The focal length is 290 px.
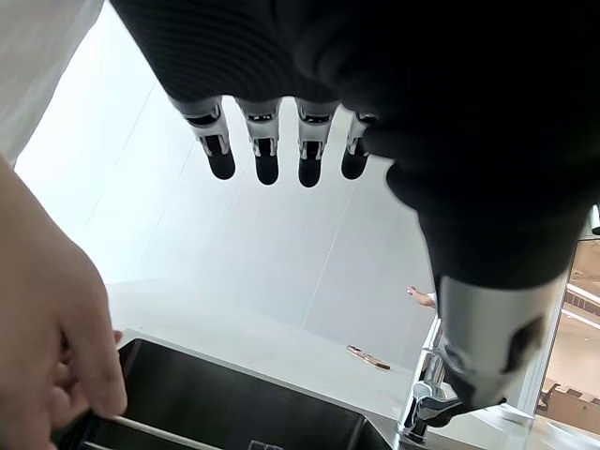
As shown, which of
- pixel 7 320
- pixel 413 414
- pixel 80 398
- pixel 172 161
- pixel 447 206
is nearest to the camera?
pixel 447 206

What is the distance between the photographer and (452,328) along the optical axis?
0.258ft

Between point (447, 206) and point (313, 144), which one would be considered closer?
point (447, 206)

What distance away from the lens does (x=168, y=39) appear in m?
0.065

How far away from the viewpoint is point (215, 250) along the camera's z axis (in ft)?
4.865

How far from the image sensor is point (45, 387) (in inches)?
5.62

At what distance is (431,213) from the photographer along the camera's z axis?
0.062 meters

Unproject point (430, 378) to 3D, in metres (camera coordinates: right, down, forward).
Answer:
(0.187, 0.203, 0.437)

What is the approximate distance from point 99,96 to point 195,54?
1.830m

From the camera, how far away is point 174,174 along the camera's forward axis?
1.452 metres

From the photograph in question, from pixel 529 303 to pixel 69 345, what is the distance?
0.198 m

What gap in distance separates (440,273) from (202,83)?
0.079m

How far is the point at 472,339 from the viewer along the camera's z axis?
0.259ft

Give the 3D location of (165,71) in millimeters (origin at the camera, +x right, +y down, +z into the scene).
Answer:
(-35, -43, 74)

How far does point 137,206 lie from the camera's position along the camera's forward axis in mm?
1477

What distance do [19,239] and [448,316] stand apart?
0.173 meters

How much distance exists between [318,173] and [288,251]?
1.295m

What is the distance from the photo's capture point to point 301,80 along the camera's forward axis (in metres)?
0.077

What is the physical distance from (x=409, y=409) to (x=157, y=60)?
495mm

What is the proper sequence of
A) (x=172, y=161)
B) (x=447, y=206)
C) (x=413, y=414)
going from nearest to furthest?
(x=447, y=206), (x=413, y=414), (x=172, y=161)

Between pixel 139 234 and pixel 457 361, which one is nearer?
pixel 457 361

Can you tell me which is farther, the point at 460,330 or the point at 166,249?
the point at 166,249

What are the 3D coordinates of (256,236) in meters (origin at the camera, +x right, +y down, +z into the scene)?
(-0.252, -0.030, 1.479)
